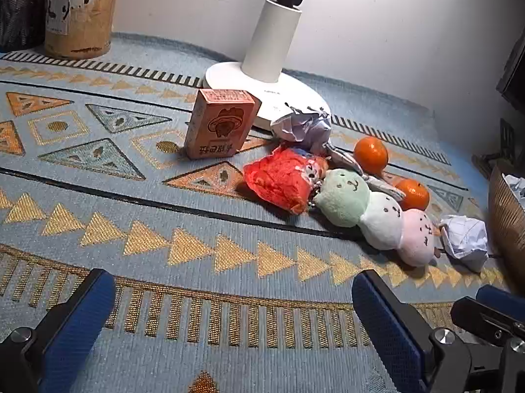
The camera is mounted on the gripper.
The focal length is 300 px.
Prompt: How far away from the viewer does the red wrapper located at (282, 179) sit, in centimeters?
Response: Roughly 22.3 cm.

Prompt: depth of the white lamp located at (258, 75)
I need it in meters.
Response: Roughly 0.359 m.

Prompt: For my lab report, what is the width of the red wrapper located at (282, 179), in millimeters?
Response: Roughly 49 mm.

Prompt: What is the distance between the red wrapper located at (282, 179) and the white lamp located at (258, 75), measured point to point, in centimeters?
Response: Roughly 19.1 cm.

